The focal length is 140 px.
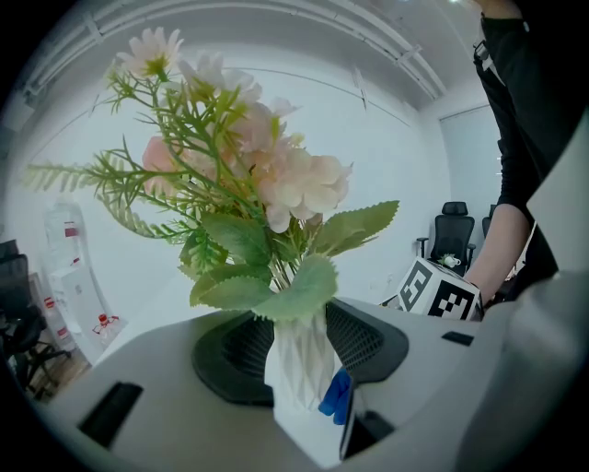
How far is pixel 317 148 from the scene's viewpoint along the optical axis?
0.84m

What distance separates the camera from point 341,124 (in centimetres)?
87.3

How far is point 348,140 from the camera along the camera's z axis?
87.9 centimetres

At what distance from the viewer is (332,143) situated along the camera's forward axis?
862 mm
